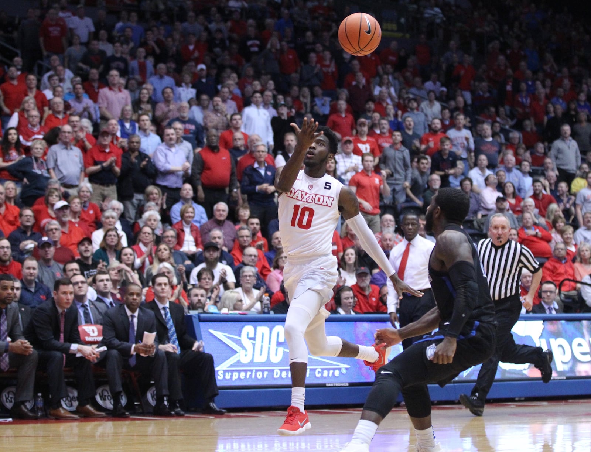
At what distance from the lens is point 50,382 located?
9992mm

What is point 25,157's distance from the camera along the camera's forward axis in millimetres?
14328

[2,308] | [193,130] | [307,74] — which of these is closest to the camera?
[2,308]

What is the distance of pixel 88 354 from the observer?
10.1m

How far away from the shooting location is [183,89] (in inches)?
714

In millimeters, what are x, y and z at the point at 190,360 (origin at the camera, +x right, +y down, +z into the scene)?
(-1386, 1777, 10703)

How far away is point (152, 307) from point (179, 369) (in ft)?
3.32

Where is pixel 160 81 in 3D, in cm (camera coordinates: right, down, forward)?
(-300, -323, 1805)

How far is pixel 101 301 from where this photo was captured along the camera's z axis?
37.4ft

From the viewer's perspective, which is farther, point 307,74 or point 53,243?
point 307,74

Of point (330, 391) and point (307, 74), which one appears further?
point (307, 74)

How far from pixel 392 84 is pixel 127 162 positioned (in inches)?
369

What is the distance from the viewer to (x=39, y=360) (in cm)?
1019

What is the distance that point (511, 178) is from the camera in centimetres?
1967

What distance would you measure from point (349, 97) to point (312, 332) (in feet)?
45.0

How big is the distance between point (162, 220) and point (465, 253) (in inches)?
413

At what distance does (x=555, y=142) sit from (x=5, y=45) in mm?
13994

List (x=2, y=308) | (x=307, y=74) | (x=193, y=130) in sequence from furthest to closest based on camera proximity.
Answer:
(x=307, y=74) > (x=193, y=130) > (x=2, y=308)

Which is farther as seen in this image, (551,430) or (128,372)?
(128,372)

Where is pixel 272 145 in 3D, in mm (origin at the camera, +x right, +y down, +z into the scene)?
(-507, -1764, 17766)

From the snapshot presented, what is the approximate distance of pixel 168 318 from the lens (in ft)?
36.1

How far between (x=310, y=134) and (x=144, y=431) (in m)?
3.60

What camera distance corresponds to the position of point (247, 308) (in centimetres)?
1257
